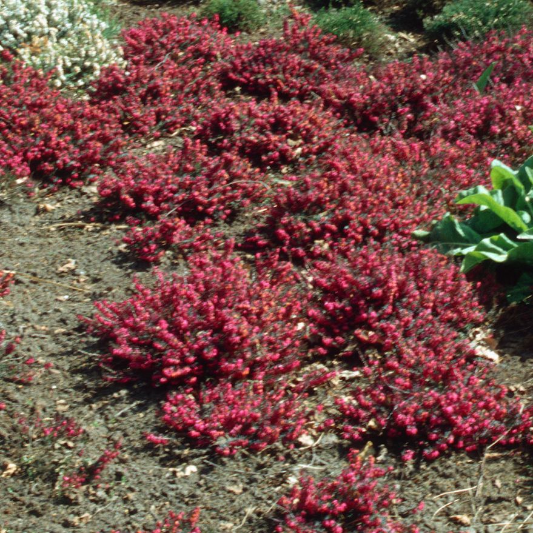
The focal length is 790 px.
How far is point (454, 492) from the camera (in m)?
4.148
